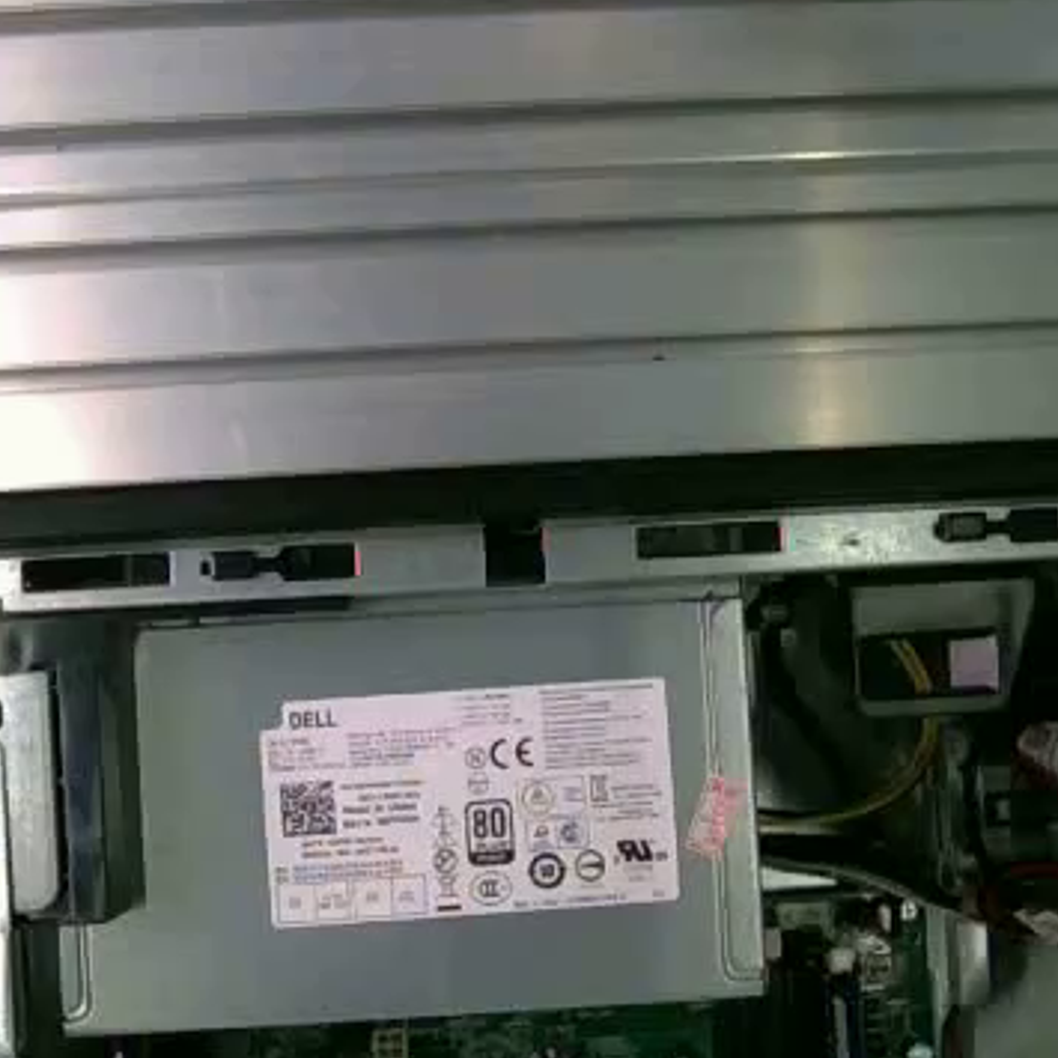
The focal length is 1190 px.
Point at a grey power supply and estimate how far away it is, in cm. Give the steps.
Position in the image: (460, 803)
Opposite edges: (143, 823), (744, 788)
Size in the image = √((744 − 143)² + (823 − 788)²) = 602 px
Physical size ≈ 11.4 cm
Distance from the camera = focal length × physical size / size in the image = 1190 × 11.4 / 602 = 22.5 cm
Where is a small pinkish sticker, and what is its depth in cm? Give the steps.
Position in the image: (719, 809)
Opposite edges: (702, 853), (729, 780)
Size in the image = √((729 − 702)² + (853 − 780)²) = 78 px
Physical size ≈ 1.5 cm
Distance from the camera = focal length × physical size / size in the image = 1190 × 1.5 / 78 = 22.9 cm
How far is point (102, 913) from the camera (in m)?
0.214
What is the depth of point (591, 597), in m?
0.224
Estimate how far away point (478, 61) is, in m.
0.385
